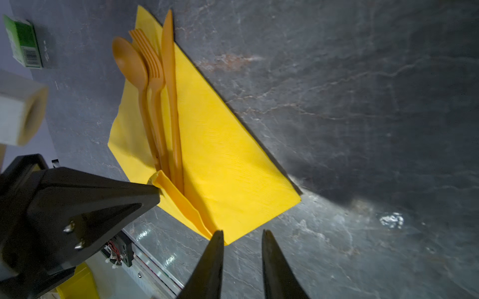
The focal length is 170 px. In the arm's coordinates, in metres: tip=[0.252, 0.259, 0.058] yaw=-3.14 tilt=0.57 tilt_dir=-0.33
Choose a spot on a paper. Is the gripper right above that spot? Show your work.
Paper: pixel (238, 191)
Spot straight below the gripper: (270, 197)
Gap right in the image ≈ -0.028 m
Gap up in the image ≈ -0.003 m
Image right, in the arm's axes = (cos(yaw), sin(yaw)) = (cos(-3.14), sin(-3.14)) = (-1.000, -0.002)
Image up, in the arm's axes = (-sin(yaw), cos(yaw)) = (0.002, -1.000)
Move = gap right * image right + gap up * image up = -0.028 * (-1.000, -0.002) + (-0.003) * (0.002, -1.000) = (0.028, 0.003) m
Target = tip + move = (0.252, 0.259) + (0.028, 0.003) = (0.280, 0.262) m
Distance to move = sqrt(0.028^2 + 0.003^2) = 0.028 m
Lined up (within 0.02 m)? 0.028 >= 0.02, so no
